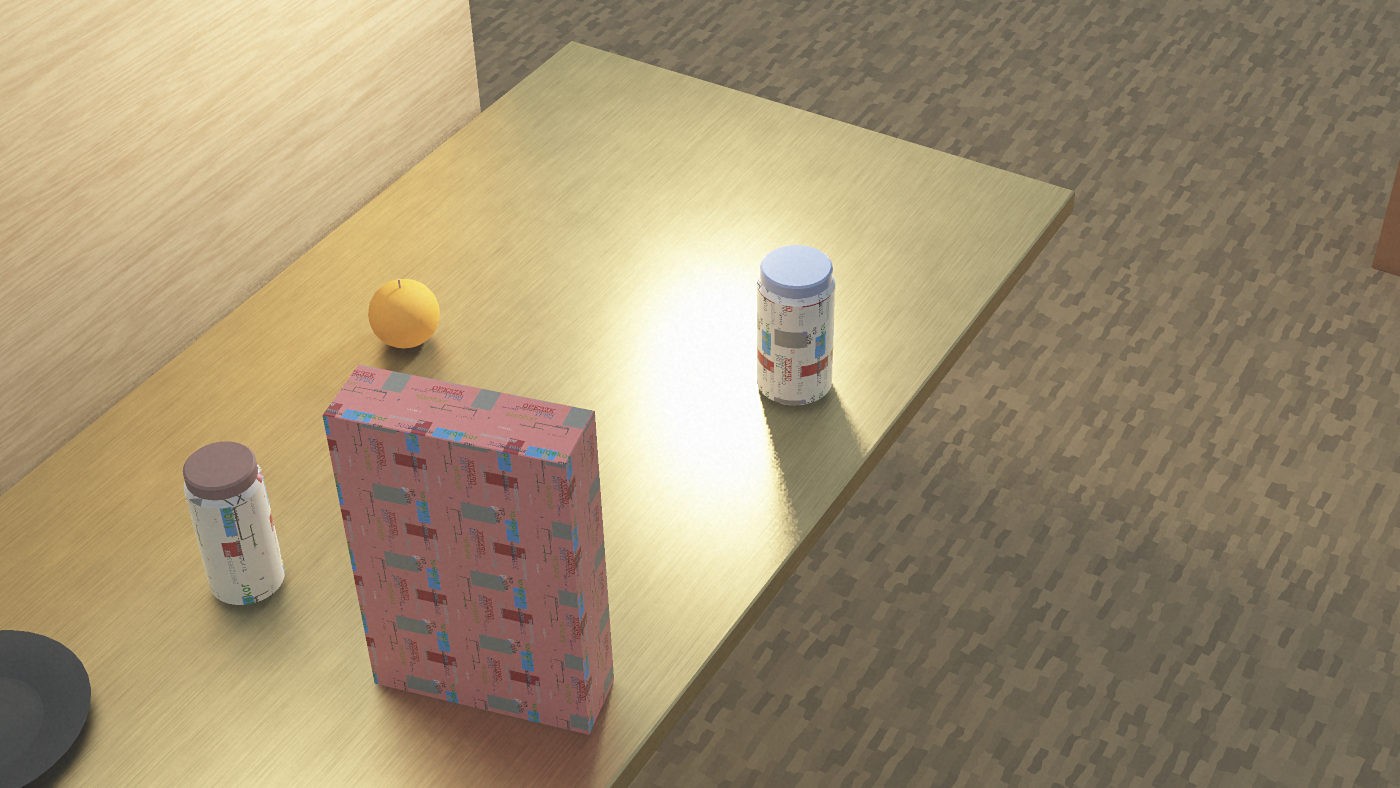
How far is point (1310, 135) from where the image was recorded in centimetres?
377.9

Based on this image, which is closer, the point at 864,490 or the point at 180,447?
the point at 180,447

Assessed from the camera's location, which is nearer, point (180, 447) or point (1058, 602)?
point (180, 447)

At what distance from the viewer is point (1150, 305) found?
11.071ft

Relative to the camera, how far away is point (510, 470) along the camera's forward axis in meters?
1.364

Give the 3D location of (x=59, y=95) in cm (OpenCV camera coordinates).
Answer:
(-63.3, -29.5, 188.7)

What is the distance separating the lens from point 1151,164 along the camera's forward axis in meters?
3.711

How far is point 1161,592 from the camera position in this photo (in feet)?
9.343

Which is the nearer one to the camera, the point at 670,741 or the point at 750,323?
the point at 750,323

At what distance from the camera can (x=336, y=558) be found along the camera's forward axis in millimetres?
1692

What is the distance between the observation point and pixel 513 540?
141.1 cm

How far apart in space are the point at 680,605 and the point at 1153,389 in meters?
1.753

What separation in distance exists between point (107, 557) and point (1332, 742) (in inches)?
67.37

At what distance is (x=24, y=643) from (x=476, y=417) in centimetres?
49.9

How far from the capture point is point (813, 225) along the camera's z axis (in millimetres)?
2063

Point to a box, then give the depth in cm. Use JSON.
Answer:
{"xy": [475, 544], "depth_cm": 142.7}

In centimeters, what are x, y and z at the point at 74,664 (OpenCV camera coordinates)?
(-51.8, 22.4, 158.1)

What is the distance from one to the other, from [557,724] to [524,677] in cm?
5.5
